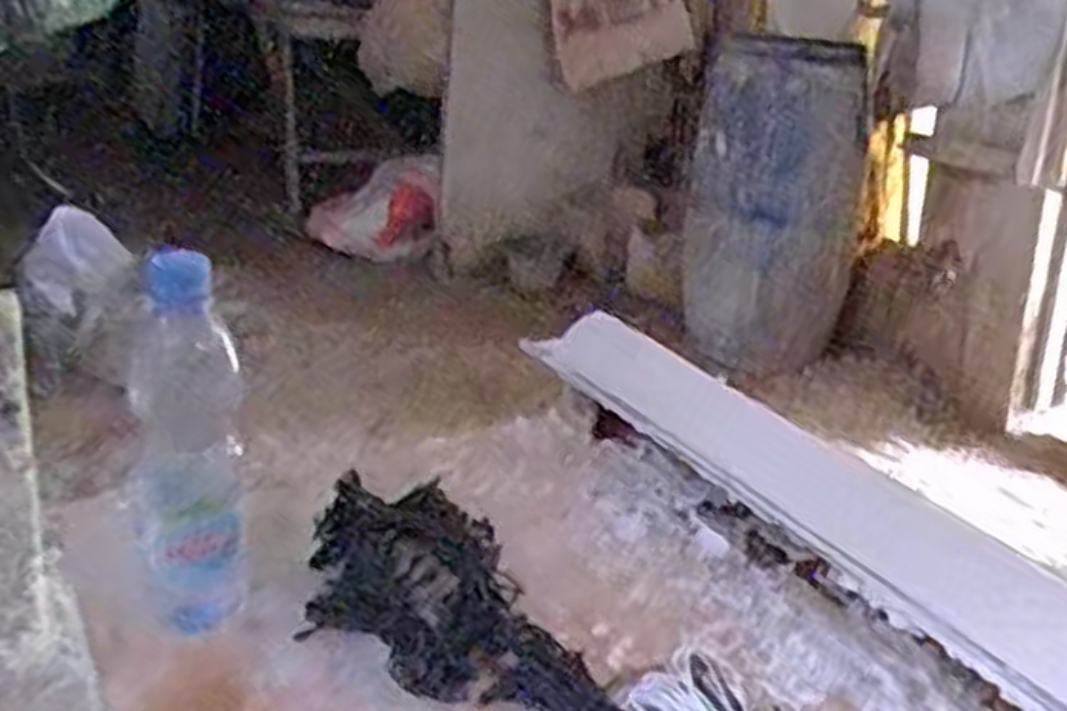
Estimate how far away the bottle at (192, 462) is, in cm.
68.2
